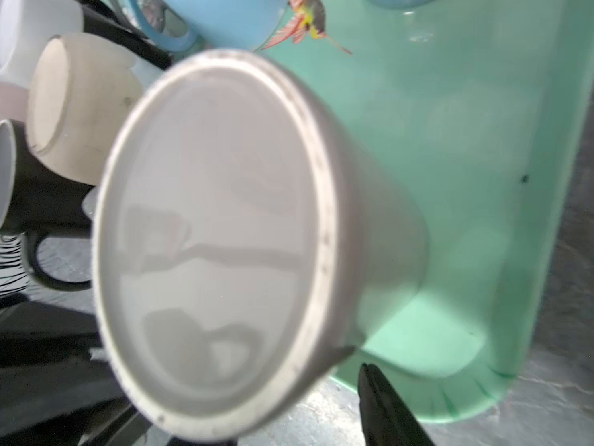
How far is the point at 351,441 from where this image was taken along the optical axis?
0.151m

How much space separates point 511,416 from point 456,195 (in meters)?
0.094

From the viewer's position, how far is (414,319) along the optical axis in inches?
5.38

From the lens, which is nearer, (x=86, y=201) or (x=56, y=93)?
(x=56, y=93)

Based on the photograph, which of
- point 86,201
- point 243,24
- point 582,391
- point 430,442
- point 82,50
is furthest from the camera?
point 86,201

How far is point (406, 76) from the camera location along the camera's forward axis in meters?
0.148

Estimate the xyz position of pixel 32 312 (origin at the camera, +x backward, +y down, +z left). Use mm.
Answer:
(-116, 36, 113)

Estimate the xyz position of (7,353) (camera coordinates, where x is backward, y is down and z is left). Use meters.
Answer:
(-0.110, 0.049, 0.117)

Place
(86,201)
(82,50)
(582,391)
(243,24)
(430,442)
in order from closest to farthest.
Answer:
(430,442), (582,391), (82,50), (243,24), (86,201)

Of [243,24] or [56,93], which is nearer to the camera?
[56,93]

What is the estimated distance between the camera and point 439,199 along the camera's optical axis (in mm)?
135

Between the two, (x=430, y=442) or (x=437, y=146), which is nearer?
(x=430, y=442)

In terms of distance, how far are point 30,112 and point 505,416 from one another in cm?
30.6

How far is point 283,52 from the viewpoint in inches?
7.61

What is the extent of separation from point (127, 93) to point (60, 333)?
123 millimetres

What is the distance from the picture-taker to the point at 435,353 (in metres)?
0.131

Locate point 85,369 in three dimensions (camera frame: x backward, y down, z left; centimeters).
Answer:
(-9.6, 4.9, 7.5)

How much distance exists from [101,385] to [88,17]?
250 millimetres

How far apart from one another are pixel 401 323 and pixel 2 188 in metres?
0.276

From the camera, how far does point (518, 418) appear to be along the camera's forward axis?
0.115m

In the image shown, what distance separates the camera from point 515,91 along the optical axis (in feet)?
0.402

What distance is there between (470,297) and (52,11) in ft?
1.019

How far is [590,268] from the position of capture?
0.108 metres
